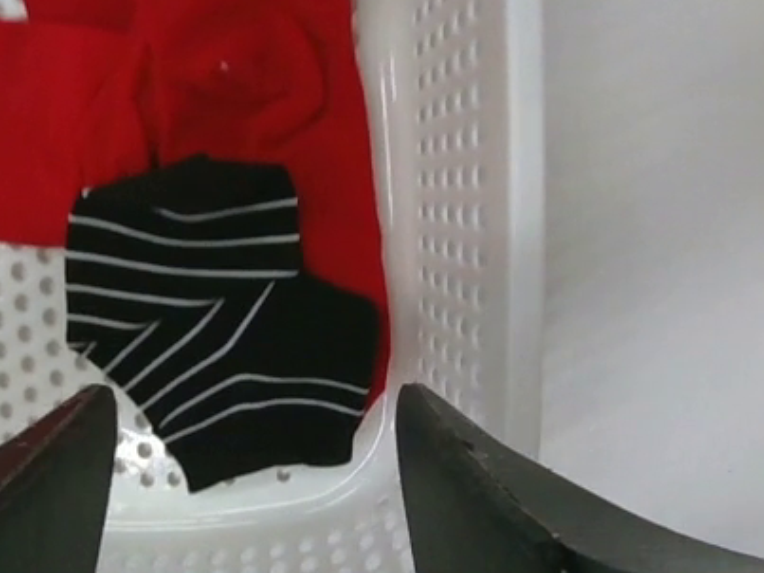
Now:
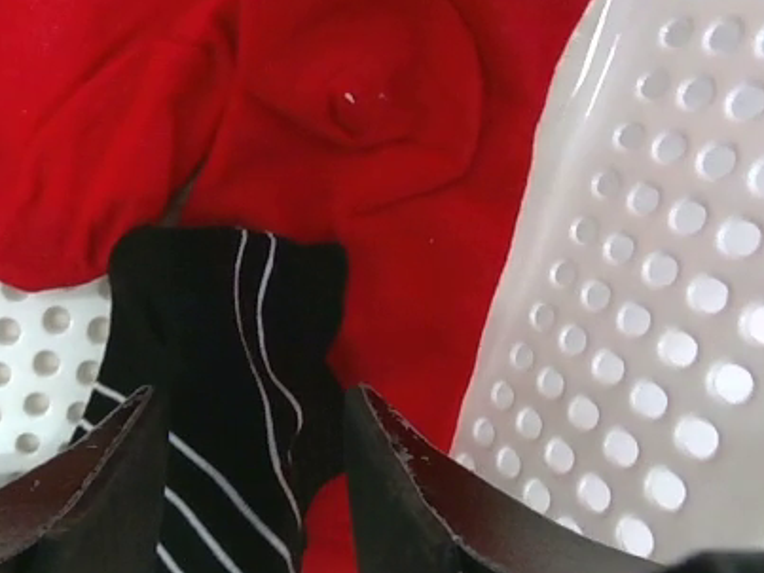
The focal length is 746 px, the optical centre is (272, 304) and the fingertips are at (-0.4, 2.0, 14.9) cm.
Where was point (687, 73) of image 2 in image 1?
[438, 23]
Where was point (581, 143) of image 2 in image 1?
[401, 89]
